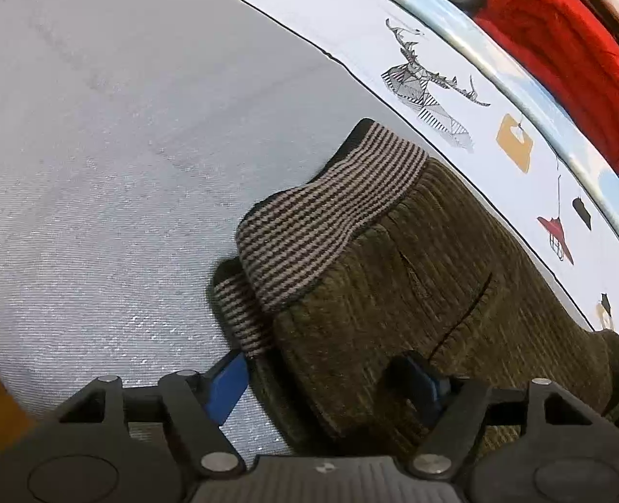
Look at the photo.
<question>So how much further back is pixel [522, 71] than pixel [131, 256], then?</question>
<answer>Around 479 mm</answer>
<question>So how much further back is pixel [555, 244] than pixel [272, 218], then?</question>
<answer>Around 208 mm</answer>
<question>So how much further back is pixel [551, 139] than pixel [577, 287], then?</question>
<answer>Around 168 mm</answer>
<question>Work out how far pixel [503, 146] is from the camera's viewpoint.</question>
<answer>Around 408 mm</answer>
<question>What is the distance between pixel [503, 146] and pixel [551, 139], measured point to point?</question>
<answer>Around 226 mm</answer>
